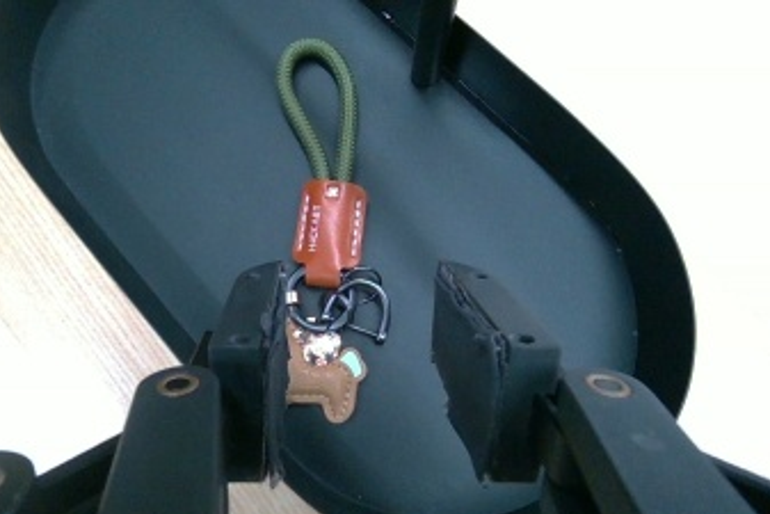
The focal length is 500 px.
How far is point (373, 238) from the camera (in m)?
0.195
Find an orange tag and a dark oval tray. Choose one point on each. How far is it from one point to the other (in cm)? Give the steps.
Orange tag: at (327, 243), depth ≈ 19.0 cm
Dark oval tray: at (129, 83), depth ≈ 21.6 cm
Gap in the image plane ≈ 11.2 cm
Depth gap = 21.6 - 19.0 = 2.6 cm
Total distance = sqrt(gap in the image plane^2 + depth gap^2) = sqrt(11.2^2 + 2.6^2) = 11.5 cm
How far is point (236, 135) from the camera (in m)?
0.208
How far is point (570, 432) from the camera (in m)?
0.065
